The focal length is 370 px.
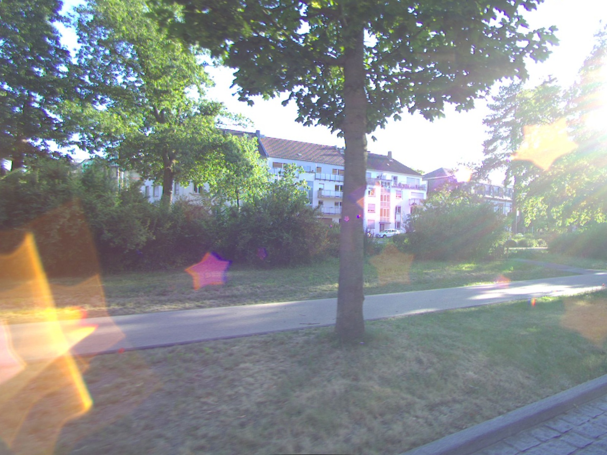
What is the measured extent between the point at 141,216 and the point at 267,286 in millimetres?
3586

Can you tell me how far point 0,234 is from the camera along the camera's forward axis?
7619 mm

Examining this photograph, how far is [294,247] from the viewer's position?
11179mm

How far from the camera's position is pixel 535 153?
86.9 feet

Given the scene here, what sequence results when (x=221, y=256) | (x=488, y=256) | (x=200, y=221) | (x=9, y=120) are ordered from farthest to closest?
(x=9, y=120), (x=488, y=256), (x=221, y=256), (x=200, y=221)

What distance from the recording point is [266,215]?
32.9 feet

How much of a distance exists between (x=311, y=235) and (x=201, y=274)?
4057 mm

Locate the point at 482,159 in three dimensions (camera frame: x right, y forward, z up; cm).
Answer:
(2563, 5286, 938)

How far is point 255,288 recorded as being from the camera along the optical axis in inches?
305

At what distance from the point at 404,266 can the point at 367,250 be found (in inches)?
120

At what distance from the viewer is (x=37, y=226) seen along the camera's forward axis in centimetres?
777

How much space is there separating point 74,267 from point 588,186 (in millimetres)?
28851

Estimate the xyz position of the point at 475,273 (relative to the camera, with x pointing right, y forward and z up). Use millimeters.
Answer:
(5101, 10957, -1318)

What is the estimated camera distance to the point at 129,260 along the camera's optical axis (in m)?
9.40

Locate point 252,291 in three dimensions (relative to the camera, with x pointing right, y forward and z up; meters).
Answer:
(-1.02, 7.51, -1.24)

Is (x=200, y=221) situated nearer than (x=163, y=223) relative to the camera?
No

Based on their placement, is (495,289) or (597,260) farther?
(597,260)

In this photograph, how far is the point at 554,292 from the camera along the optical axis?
810 cm

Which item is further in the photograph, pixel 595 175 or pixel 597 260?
pixel 595 175

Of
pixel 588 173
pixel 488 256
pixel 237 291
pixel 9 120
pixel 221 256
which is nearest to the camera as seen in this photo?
pixel 237 291

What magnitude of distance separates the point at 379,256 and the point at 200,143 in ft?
64.3

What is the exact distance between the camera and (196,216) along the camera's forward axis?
10016mm

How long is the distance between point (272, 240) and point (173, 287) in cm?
350
